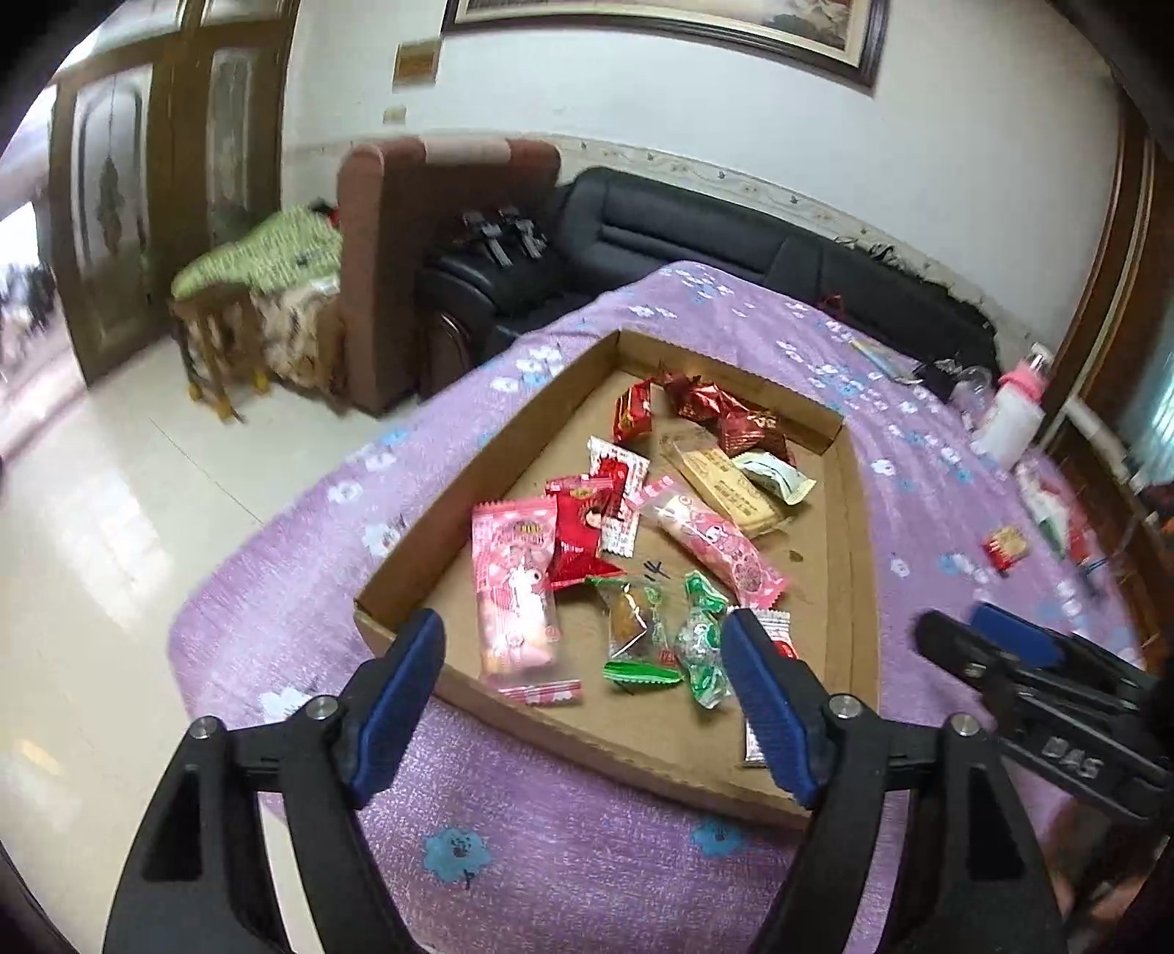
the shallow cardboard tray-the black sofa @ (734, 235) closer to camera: The shallow cardboard tray
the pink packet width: 1.3 inches
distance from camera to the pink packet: 6.9 inches
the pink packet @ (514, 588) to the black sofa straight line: 62.0 inches
